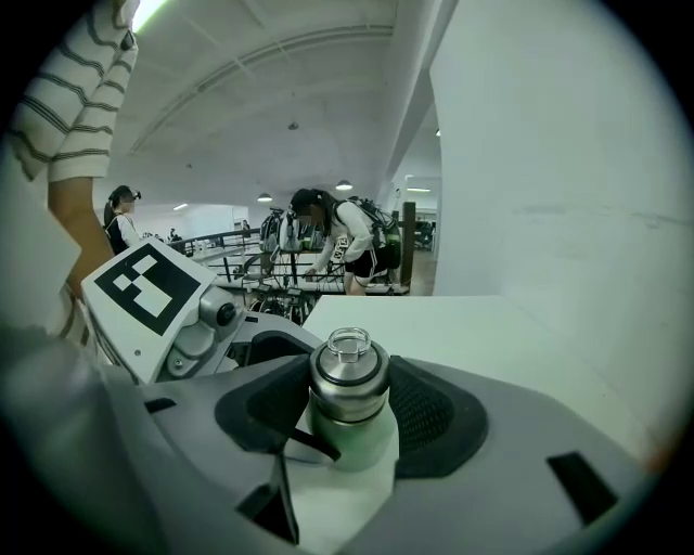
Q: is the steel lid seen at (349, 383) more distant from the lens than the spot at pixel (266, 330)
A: no
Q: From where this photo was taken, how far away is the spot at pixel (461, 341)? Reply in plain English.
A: Relative to the camera, the spot at pixel (461, 341) sits at a depth of 284 mm.
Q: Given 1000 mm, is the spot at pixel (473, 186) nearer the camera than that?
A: yes
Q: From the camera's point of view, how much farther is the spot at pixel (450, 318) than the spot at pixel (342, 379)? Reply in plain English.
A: The spot at pixel (450, 318) is farther from the camera than the spot at pixel (342, 379) by 284 mm.
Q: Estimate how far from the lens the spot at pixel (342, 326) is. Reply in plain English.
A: Looking through the camera, the spot at pixel (342, 326) is about 355 mm away.
